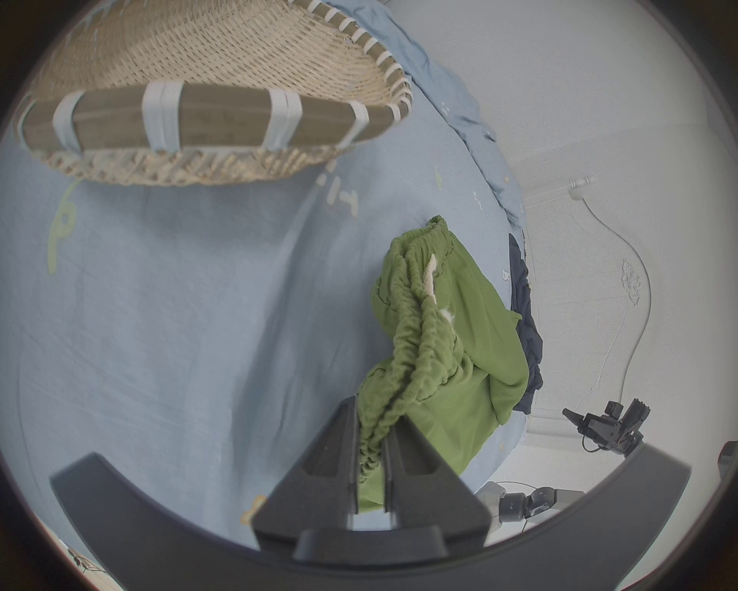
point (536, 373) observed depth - 462 mm
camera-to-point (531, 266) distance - 913 mm
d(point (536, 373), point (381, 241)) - 634 mm
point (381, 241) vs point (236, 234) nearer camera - point (236, 234)
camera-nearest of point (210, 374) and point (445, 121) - point (210, 374)
